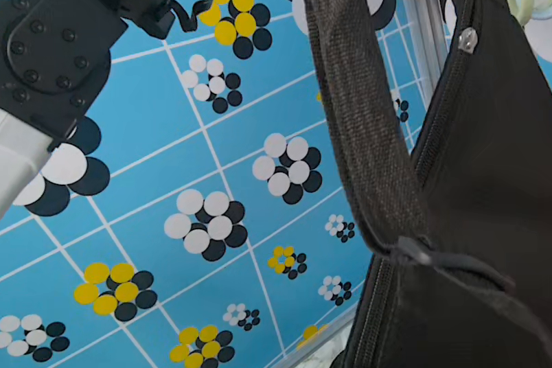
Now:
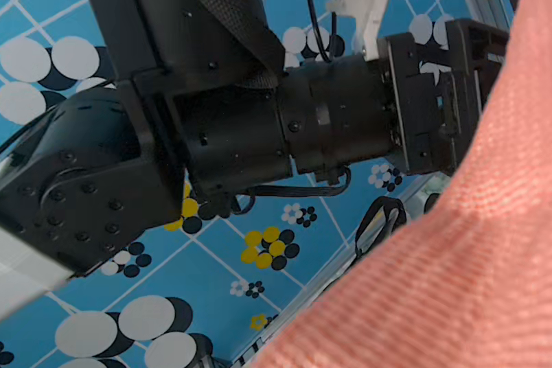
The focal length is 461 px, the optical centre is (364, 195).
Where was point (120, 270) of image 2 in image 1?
[29, 351]
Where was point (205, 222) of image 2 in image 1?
[141, 310]
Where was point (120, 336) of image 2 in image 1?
out of view
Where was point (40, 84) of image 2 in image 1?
hidden
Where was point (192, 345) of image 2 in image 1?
out of view
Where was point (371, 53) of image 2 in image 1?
moved
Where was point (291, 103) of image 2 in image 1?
moved
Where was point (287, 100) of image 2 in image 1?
moved
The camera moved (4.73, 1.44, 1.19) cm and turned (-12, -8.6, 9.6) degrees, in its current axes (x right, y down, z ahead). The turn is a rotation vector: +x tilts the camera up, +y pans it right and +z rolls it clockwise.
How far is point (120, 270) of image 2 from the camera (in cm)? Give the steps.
Same point in image 1: (29, 351)
Lens distortion: small, but non-square pixels can throw off triangulation
Estimated depth ≈ 67.6 cm
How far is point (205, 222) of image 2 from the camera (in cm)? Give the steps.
Same point in image 1: (141, 310)
Lens distortion: small, but non-square pixels can throw off triangulation
Estimated depth ≈ 71.2 cm
